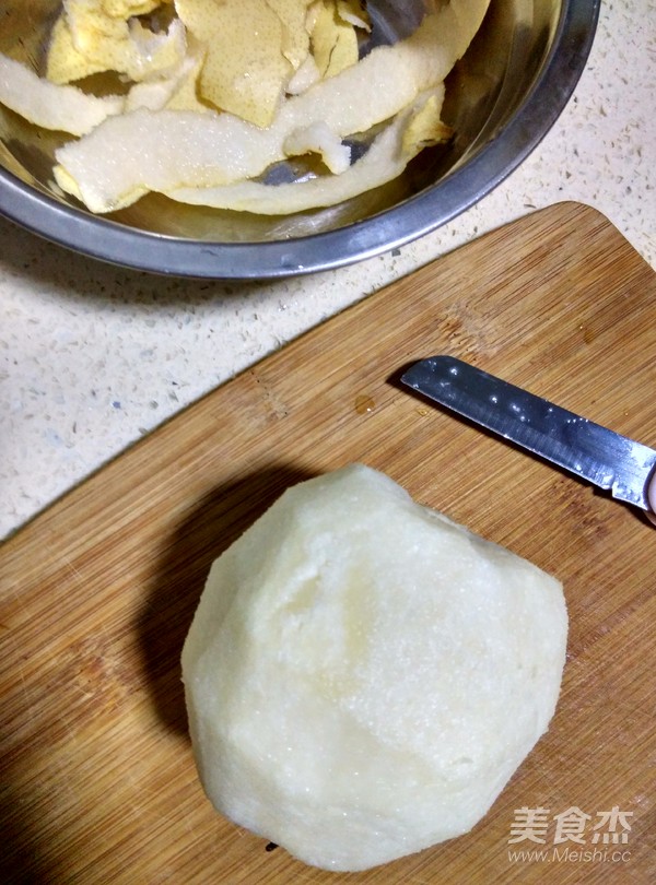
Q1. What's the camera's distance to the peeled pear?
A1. 10.7in

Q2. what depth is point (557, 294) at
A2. 12.9in

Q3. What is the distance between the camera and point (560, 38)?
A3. 11.3in

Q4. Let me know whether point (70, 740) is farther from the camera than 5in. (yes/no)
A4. Yes

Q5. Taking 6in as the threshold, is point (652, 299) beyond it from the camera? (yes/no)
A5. Yes

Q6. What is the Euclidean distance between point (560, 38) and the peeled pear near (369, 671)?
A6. 6.0in

